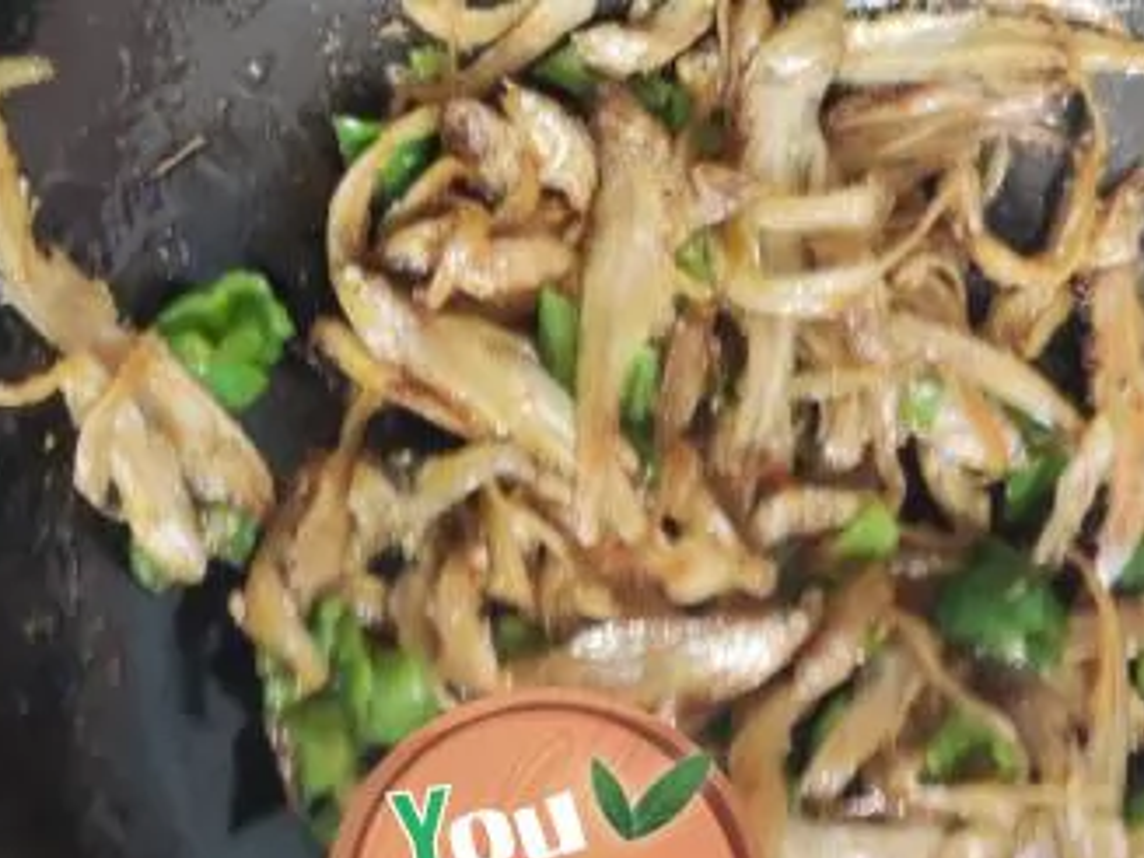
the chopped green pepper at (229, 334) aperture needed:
0.7 inches
